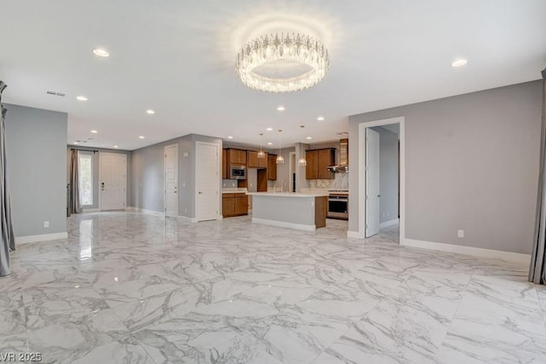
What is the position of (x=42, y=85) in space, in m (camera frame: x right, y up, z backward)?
(-3.53, 1.47, -4.00)

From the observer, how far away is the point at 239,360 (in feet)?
5.78

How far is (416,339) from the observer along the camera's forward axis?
2.02m

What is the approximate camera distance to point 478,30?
102 inches

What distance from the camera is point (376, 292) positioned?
2.87m

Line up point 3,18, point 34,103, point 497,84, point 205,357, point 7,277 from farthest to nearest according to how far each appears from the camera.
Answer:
point 34,103 → point 497,84 → point 7,277 → point 3,18 → point 205,357

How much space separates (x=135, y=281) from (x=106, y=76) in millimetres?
2794

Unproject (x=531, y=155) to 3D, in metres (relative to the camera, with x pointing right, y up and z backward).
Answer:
(3.80, 0.39, -3.91)

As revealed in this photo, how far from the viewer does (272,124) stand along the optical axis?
22.4 feet

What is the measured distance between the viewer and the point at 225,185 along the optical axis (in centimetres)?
1013

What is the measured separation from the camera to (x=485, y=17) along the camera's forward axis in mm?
2406

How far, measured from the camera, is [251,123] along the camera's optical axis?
6.66 meters

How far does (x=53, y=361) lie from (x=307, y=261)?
3.00 metres

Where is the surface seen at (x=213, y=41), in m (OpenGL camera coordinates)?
(-0.62, 1.48, -2.76)

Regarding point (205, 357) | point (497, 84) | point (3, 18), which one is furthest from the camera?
point (497, 84)

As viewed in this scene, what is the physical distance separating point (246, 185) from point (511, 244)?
7981 mm

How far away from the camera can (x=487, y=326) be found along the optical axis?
86.7 inches

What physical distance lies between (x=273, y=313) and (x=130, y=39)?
3072mm

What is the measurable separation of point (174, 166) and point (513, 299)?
866 cm

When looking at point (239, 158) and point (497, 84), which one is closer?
point (497, 84)

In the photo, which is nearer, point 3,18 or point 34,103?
point 3,18

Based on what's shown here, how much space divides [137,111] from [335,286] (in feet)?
16.7

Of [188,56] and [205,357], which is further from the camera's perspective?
[188,56]
